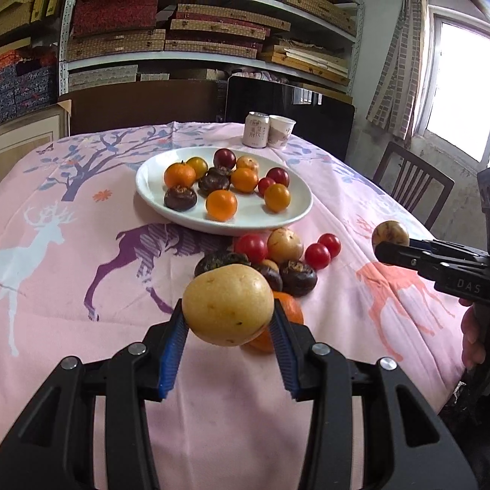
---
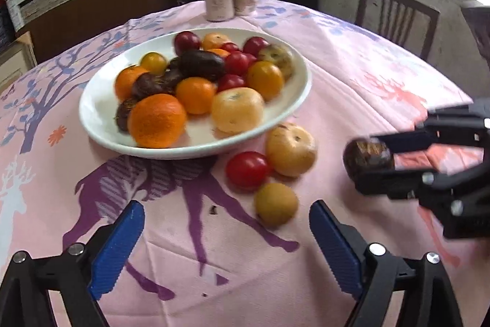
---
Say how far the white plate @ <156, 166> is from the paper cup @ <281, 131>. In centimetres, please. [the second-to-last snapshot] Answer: 36.9 cm
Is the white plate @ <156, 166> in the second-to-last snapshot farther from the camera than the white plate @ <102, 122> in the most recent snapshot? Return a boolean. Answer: true
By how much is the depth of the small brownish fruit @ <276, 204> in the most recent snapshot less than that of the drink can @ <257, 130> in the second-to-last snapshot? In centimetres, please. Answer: 40.3 cm
